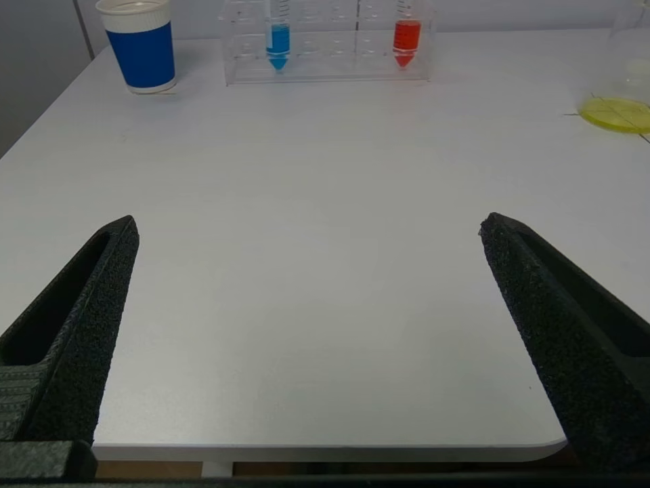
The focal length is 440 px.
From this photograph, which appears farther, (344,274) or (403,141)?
(403,141)

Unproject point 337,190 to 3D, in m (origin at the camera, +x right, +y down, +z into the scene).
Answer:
(0.009, -0.043, 0.353)

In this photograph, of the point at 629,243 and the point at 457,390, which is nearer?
the point at 457,390

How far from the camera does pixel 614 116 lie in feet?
1.420

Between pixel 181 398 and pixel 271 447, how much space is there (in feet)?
0.175

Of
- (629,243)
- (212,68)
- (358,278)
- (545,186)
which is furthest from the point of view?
(212,68)

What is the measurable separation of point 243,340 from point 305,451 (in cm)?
7.0

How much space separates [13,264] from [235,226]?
15.7 centimetres

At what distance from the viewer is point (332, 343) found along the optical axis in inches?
9.77

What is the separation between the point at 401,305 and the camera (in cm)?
27.1

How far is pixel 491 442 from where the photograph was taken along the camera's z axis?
213mm

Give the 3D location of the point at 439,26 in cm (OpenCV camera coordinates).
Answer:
(16.6, -31.9, 65.4)

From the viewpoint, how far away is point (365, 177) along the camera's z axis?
0.367 metres

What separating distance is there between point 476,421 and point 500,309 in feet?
0.249

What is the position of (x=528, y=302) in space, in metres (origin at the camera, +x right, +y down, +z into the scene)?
(0.046, 0.013, 0.105)

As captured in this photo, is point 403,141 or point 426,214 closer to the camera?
point 426,214

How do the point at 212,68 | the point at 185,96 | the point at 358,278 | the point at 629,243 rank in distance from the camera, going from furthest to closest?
the point at 212,68 → the point at 185,96 → the point at 629,243 → the point at 358,278

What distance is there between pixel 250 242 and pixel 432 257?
125 millimetres

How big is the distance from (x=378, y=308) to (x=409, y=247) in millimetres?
61

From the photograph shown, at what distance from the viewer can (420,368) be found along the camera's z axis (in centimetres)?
23.9

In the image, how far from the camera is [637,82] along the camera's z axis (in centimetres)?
41.5

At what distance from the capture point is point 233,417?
0.214 meters

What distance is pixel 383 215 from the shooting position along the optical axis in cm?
33.3
